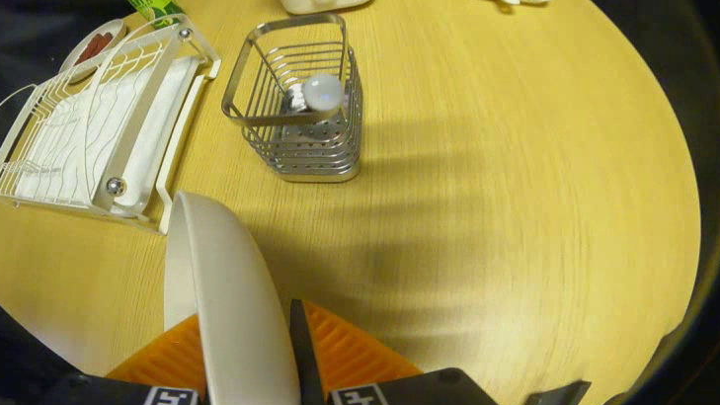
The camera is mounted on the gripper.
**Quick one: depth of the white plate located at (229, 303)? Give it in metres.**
0.090 m

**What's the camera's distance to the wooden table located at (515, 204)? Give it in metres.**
0.225 m

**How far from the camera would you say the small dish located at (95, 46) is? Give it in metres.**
0.422 m

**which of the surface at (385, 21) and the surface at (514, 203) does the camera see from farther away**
The surface at (385, 21)

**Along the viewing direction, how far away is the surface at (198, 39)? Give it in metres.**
0.288 m

